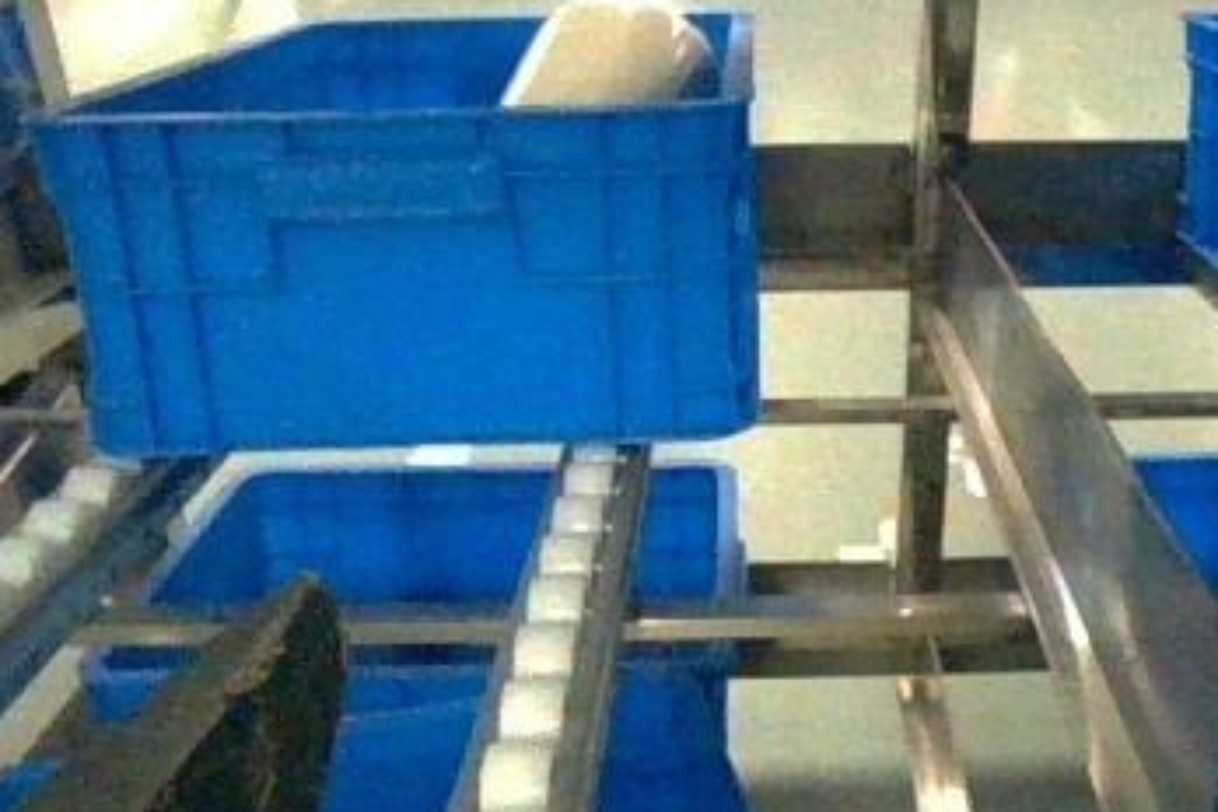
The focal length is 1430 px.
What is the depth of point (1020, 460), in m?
0.730
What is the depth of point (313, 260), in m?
0.628
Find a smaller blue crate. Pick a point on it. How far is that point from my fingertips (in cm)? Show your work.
Where the fingertips would meet: at (942, 635), depth ≈ 10.0 cm
Smaller blue crate: at (400, 222), depth ≈ 62.3 cm
Forward = object depth - fingertip depth = 62.3 - 10.0 = 52.3 cm
Right of the fingertips ≈ -19.2 cm
Down from the fingertips ≈ -6.3 cm
Straight-line distance = √(forward² + right² + down²) = √(52.3² + (-19.2)² + (-6.3)²) = 56.1 cm
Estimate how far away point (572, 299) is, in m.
0.642
